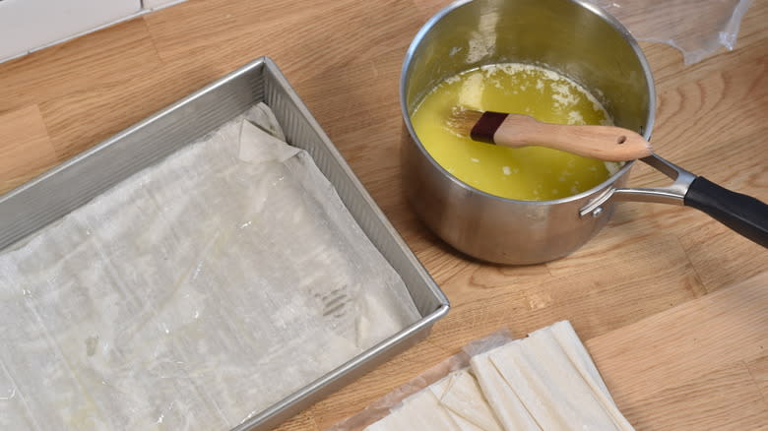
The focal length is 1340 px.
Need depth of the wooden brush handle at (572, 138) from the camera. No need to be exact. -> 92cm.
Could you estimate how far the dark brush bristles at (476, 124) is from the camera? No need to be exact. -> 97cm.
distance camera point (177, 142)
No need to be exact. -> 102cm.
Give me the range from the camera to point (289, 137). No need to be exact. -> 103cm.
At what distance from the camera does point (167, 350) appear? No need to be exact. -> 96cm.
